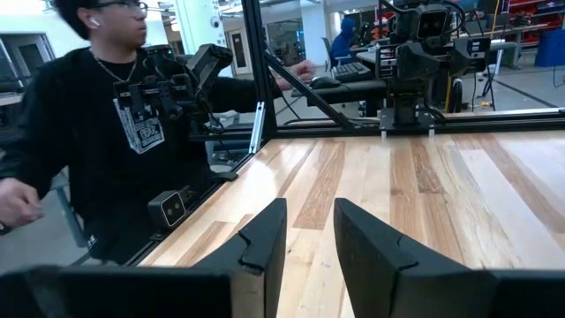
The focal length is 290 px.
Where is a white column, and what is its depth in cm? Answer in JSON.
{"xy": [197, 18], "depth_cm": 376.4}
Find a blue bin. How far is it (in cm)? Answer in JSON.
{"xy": [550, 57], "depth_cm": 480.2}
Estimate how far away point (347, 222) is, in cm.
8.7
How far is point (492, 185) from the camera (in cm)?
44.3
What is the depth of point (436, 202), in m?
0.423
